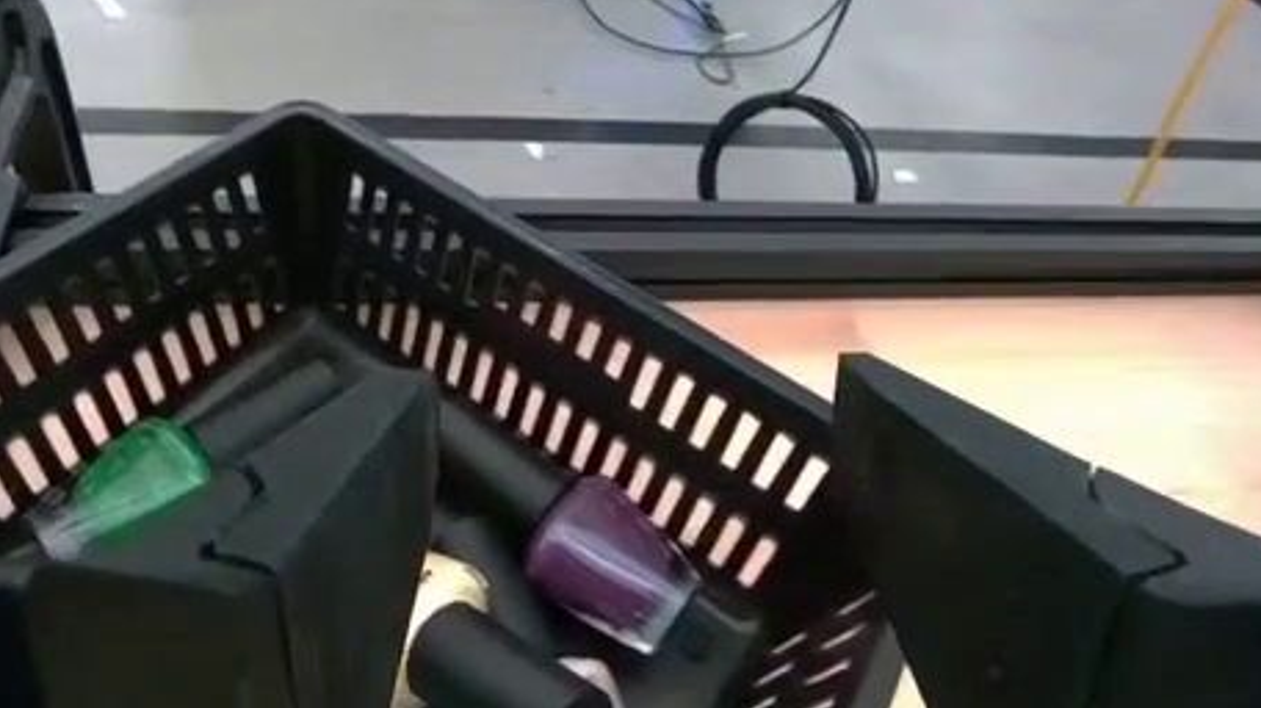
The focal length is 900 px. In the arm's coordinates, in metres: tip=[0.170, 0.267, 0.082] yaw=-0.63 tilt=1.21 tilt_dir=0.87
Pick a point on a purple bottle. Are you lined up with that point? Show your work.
Purple bottle: pixel (609, 557)
Going straight down, the gripper lands at: (539, 638)
Error right in the image ≈ 0.012 m
Error up in the image ≈ 0.015 m
Image right, in the arm's axes = (cos(yaw), sin(yaw)) = (cos(-0.63), sin(-0.63)) = (0.808, -0.589)
Image up, in the arm's axes = (-sin(yaw), cos(yaw)) = (0.589, 0.808)
Move = error right × image right + error up × image up = 0.012 × (0.808, -0.589) + 0.015 × (0.589, 0.808) = (0.019, 0.005) m
New position = tip + move = (0.170, 0.267) + (0.019, 0.005) = (0.189, 0.272) m
Distance to move = √(0.019² + 0.005²) = 0.01965 m
Lined up (within 0.02 m)? 0.01965 < 0.02, so yes
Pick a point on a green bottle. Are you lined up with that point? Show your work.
Green bottle: pixel (145, 482)
Going straight down, the gripper lands at: (539, 638)
Error right in the image ≈ -0.074 m
Error up in the image ≈ 0.024 m
Image right, in the arm's axes = (cos(yaw), sin(yaw)) = (cos(-0.63), sin(-0.63)) = (0.808, -0.589)
Image up, in the arm's axes = (-sin(yaw), cos(yaw)) = (0.589, 0.808)
Move = error right × image right + error up × image up = -0.074 × (0.808, -0.589) + 0.024 × (0.589, 0.808) = (-0.046, 0.063) m
New position = tip + move = (0.170, 0.267) + (-0.046, 0.063) = (0.124, 0.330) m
Distance to move = √((-0.046)² + 0.063²) = 0.078 m
Lined up (within 0.02 m)? 0.078 ≥ 0.02, so no
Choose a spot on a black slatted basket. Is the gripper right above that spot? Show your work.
Black slatted basket: pixel (349, 319)
Going straight down, the gripper lands at: (539, 638)
Error right in the image ≈ -0.046 m
Error up in the image ≈ 0.074 m
Image right, in the arm's axes = (cos(yaw), sin(yaw)) = (cos(-0.63), sin(-0.63)) = (0.808, -0.589)
Image up, in the arm's axes = (-sin(yaw), cos(yaw)) = (0.589, 0.808)
Move = error right × image right + error up × image up = -0.046 × (0.808, -0.589) + 0.074 × (0.589, 0.808) = (0.006, 0.087) m
New position = tip + move = (0.170, 0.267) + (0.006, 0.087) = (0.176, 0.354) m
Distance to move = √(0.006² + 0.087²) = 0.087 m
Lined up (within 0.02 m)? 0.087 ≥ 0.02, so no
